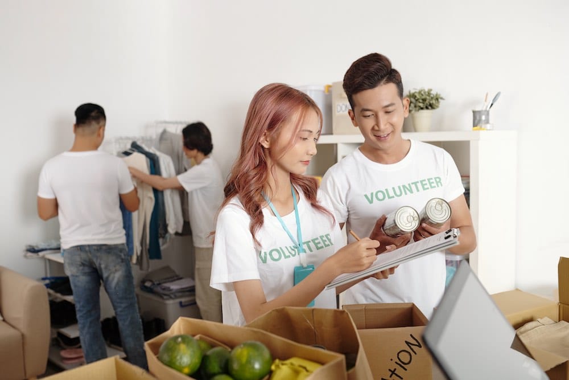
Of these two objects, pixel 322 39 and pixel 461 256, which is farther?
pixel 322 39

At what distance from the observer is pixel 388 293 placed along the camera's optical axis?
171 cm

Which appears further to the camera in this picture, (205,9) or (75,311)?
(205,9)

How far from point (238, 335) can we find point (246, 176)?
0.67 metres

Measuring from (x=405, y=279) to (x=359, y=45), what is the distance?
6.16 ft

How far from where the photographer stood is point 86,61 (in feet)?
13.7

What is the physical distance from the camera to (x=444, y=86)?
2.78 meters

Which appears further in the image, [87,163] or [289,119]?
[87,163]

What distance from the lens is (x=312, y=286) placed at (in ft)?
4.16

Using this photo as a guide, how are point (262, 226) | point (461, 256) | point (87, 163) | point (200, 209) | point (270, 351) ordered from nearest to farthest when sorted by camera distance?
1. point (270, 351)
2. point (262, 226)
3. point (461, 256)
4. point (87, 163)
5. point (200, 209)

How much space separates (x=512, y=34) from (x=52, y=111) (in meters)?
3.25

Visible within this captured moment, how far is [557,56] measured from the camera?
2.37m

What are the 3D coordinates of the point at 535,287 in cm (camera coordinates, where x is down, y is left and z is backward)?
(48, -123, -253)

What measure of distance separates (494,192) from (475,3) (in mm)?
977

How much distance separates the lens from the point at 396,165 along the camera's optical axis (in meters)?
1.73

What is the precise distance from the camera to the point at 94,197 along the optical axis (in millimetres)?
3164

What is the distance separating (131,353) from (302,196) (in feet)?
7.53

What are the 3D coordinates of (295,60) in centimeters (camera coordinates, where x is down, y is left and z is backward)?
(-90, -7, -358)

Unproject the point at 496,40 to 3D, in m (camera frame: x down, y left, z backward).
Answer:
(-0.74, -1.05, -2.56)

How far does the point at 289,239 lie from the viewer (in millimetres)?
1463

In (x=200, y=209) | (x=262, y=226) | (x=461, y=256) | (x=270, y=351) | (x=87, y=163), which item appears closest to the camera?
(x=270, y=351)

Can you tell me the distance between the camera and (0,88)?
371 cm

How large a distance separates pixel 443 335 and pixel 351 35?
9.28ft
